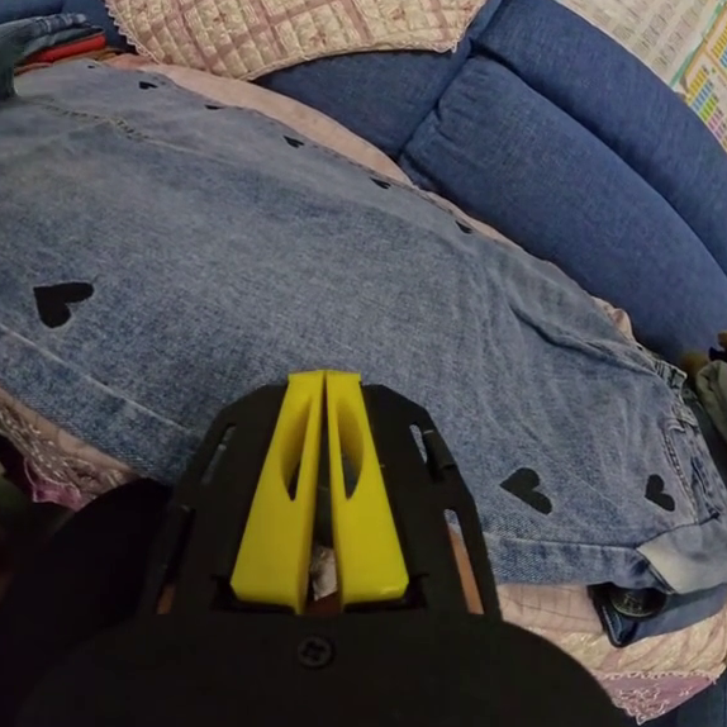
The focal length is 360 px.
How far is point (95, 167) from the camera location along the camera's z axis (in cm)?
50.6

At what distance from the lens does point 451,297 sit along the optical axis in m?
0.61

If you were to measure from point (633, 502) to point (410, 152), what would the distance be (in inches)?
51.31

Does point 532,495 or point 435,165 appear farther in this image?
point 435,165

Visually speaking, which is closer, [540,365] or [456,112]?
[540,365]

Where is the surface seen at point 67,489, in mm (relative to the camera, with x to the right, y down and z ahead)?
(-478, 197, 439)

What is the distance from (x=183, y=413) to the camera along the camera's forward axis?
1.059ft

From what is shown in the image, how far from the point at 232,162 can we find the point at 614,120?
1452mm

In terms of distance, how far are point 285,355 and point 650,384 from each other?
79.1 centimetres

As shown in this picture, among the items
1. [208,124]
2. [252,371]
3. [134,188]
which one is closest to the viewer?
[252,371]

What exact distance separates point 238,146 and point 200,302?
0.62 m

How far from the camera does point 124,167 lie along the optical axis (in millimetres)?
540

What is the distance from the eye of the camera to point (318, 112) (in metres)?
1.16

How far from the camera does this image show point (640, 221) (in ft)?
3.73

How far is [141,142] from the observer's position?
61.6 cm

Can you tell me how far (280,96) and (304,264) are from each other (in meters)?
1.03

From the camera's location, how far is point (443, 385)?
50.0 centimetres

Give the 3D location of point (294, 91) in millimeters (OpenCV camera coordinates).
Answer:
(-244, -1023, 1126)

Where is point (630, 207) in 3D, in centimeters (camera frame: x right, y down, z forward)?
(105.2, -62.7, 113.0)

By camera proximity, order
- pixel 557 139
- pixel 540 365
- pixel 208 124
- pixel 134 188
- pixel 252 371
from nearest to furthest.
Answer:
pixel 252 371 → pixel 134 188 → pixel 540 365 → pixel 208 124 → pixel 557 139

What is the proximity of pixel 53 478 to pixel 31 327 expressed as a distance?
27.7 centimetres

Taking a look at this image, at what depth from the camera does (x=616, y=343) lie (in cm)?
74.4
